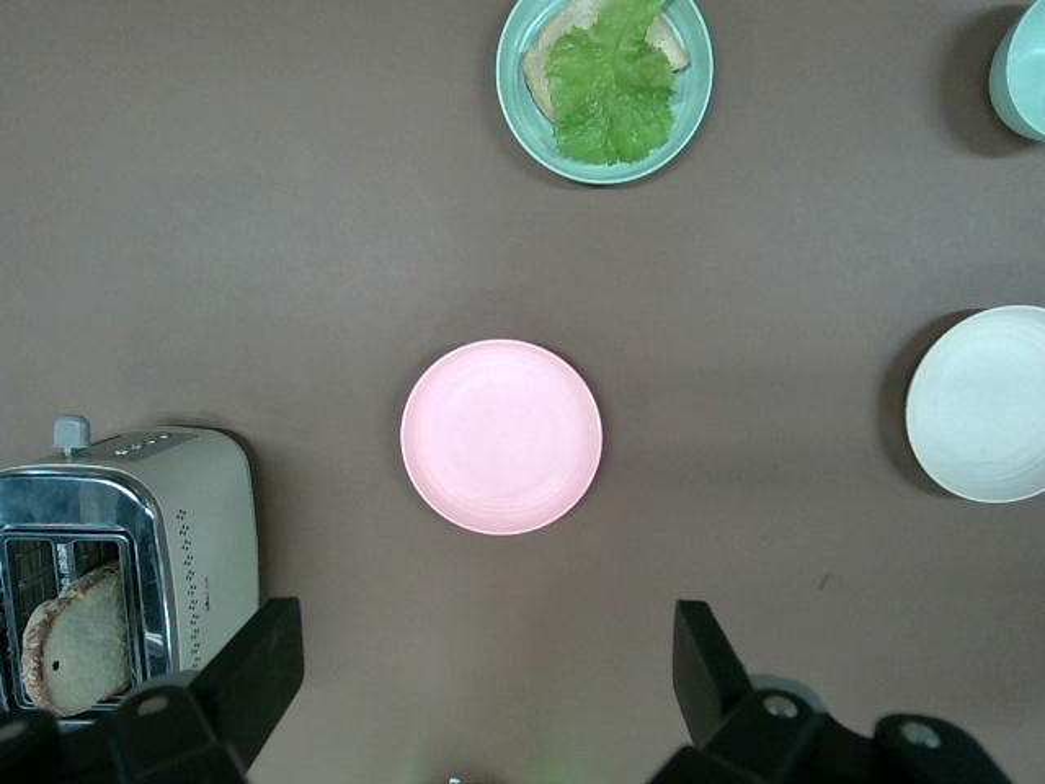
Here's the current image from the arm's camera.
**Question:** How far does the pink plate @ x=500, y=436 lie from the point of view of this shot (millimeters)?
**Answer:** 645 mm

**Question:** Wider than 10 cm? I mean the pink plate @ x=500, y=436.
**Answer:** yes

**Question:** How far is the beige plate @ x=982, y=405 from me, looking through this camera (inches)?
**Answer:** 24.4 in

